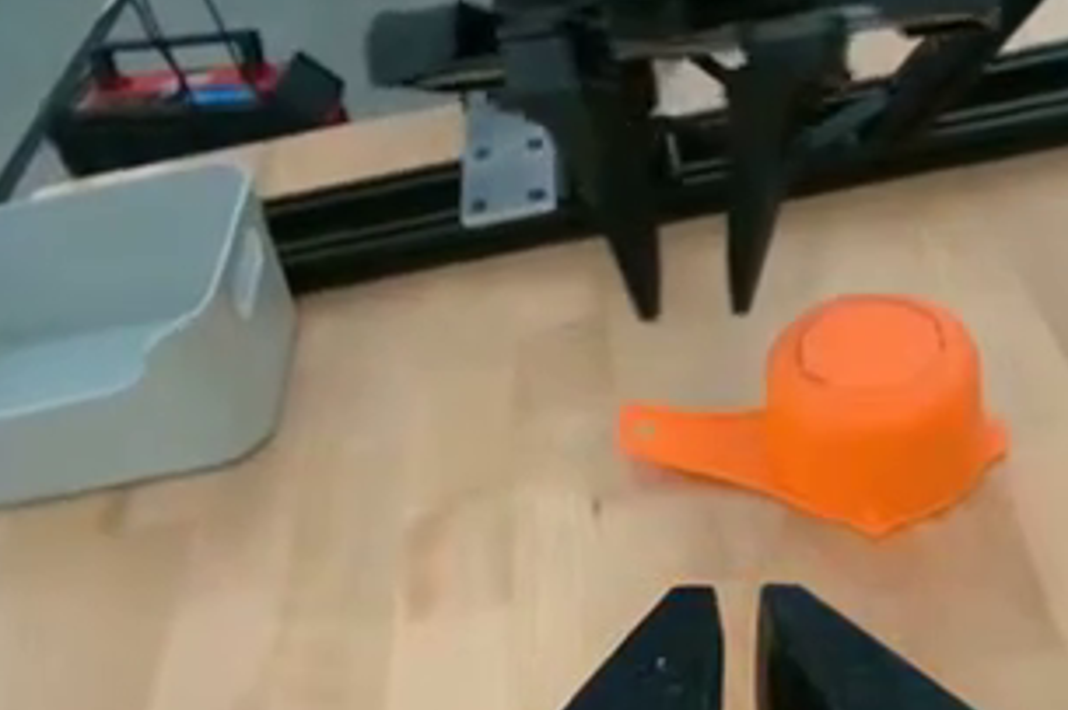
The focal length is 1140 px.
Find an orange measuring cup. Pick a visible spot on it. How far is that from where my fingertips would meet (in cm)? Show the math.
Where the fingertips would meet: pixel (740, 656), depth ≈ 11.0 cm
Orange measuring cup: pixel (873, 442), depth ≈ 39.8 cm
Forward = object depth − fingertip depth = 39.8 − 11.0 = 28.8 cm
Right of the fingertips ≈ 7.3 cm
Down from the fingertips ≈ -2.5 cm
Distance = √(forward² + right² + down²) = √(28.8² + 7.3² + (-2.5)²) = 29.8 cm
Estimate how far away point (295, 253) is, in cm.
59.2
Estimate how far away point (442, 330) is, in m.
0.554
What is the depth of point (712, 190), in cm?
57.6
